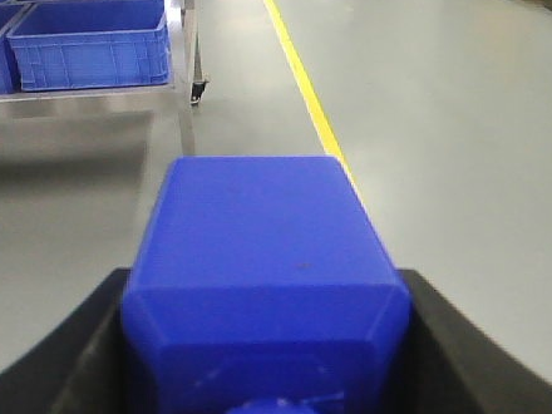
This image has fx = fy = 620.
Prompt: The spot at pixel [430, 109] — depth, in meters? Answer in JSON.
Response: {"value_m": 2.364}

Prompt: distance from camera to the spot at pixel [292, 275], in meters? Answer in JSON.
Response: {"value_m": 0.098}

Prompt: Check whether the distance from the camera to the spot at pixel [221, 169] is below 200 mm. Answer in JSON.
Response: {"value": true}

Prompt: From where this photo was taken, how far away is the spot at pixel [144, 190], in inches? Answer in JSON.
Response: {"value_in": 76.9}

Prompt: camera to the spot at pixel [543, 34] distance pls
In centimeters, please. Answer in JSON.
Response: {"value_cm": 296.8}

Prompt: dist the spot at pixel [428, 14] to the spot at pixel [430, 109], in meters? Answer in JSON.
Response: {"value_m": 1.132}

